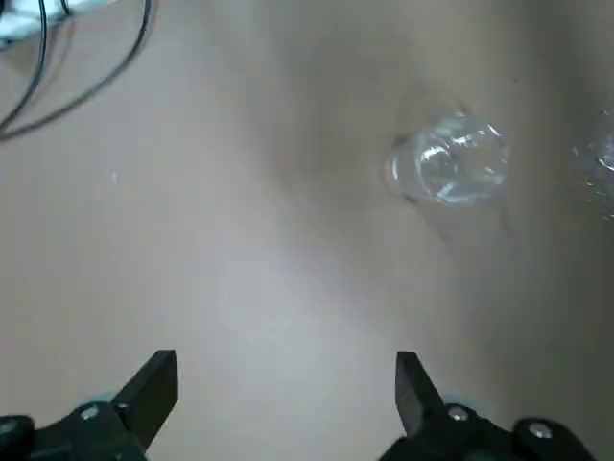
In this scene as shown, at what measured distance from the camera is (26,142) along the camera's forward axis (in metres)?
0.470

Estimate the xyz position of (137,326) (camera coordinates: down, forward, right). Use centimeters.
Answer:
(12.3, 50.6, -23.4)

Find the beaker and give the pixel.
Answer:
[446,165]

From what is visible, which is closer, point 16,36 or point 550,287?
point 16,36

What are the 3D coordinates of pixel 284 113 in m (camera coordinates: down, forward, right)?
(-0.158, 0.481, -0.031)

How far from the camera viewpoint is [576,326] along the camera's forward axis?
532mm

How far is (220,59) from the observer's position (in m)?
0.469

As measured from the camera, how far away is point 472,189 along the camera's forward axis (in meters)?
0.504

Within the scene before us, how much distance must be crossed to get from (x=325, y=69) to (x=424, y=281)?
0.312 m

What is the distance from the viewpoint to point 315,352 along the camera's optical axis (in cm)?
52.0

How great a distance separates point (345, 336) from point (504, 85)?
1.306 feet

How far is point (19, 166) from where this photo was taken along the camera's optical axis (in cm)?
47.3

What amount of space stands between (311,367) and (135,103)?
1.383ft

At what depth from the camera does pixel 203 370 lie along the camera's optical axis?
51.7 cm

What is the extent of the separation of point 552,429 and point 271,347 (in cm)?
45.6

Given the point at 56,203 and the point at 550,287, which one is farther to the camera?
the point at 550,287

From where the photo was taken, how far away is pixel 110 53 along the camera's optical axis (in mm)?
461

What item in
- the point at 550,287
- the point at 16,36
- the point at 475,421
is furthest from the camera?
the point at 550,287
